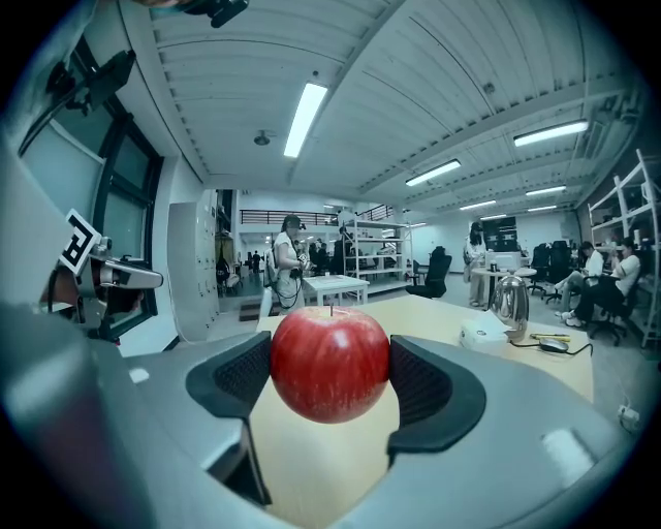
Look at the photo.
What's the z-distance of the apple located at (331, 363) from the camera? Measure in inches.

2.7

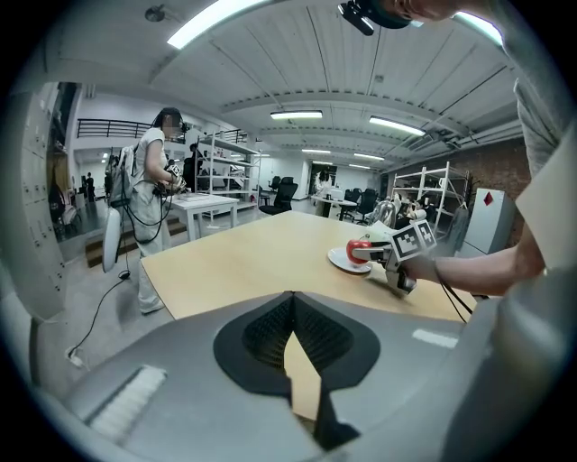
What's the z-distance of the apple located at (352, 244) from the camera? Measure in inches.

14.6

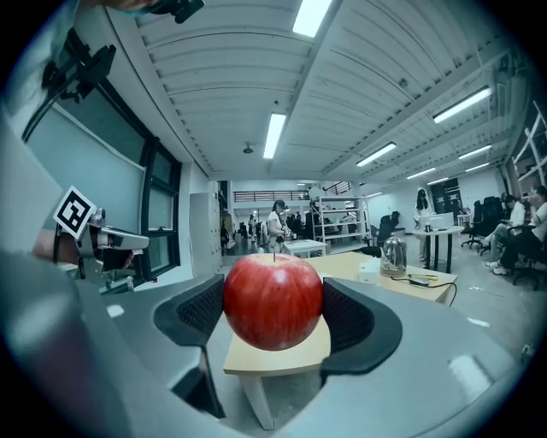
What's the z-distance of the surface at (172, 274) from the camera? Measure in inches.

73.9

